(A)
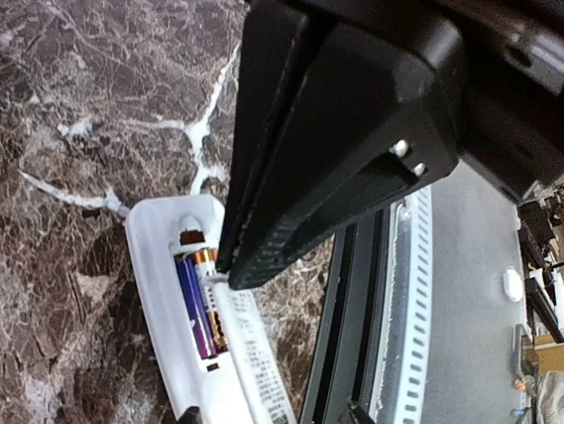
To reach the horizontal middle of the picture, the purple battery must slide right.
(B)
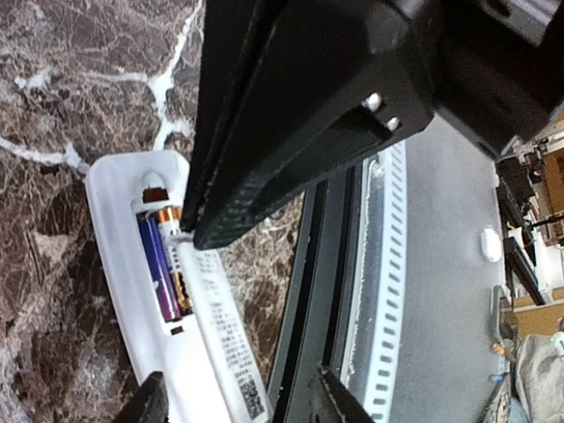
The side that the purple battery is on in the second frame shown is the left.
